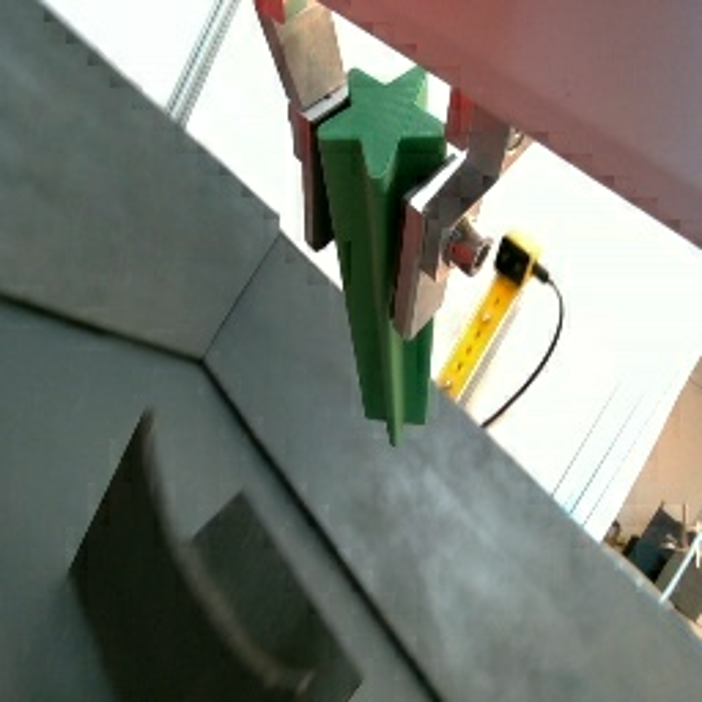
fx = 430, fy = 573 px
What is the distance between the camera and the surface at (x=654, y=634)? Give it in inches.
15 in
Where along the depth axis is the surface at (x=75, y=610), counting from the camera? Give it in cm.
20 cm
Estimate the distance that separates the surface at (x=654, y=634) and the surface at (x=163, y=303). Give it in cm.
52 cm
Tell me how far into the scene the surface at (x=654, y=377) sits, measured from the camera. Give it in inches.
19 in
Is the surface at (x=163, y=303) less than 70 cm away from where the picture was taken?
yes
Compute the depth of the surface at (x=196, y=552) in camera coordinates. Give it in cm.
27 cm
